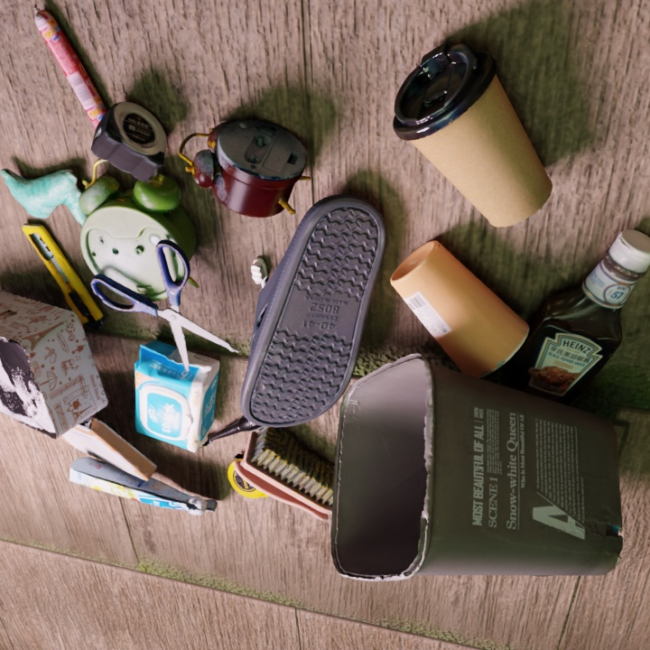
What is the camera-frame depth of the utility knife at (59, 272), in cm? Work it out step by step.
Edge pixels: (31, 222), (94, 323)
Actual size across the line of sight ≈ 13.7 cm
Apparent size = √((94 − 31)² + (323 − 222)²) = 119 px
Focal length ≈ 830 px
Depth = focal length × actual size ÷ apparent size = 830 × 13.7 ÷ 119 = 95.6 cm
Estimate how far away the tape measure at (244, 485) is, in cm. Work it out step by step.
Edge pixels: (234, 455), (260, 498)
Actual size across the line of sight ≈ 6.4 cm
Apparent size = √((260 − 234)² + (498 − 455)²) = 50 px
Depth = focal length × actual size ÷ apparent size = 830 × 6.4 ÷ 50 = 106.2 cm
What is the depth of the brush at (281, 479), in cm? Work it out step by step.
Edge pixels: (229, 465), (333, 501)
Actual size across the line of sight ≈ 13.4 cm
Apparent size = √((333 − 229)² + (501 − 465)²) = 110 px
Depth = focal length × actual size ÷ apparent size = 830 × 13.4 ÷ 110 = 101.1 cm
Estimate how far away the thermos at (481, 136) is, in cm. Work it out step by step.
Edge pixels: (415, 67), (550, 196)
Actual size across the line of sight ≈ 15.2 cm
Apparent size = √((550 − 415)² + (196 − 67)²) = 187 px
Depth = focal length × actual size ÷ apparent size = 830 × 15.2 ÷ 187 = 67.5 cm
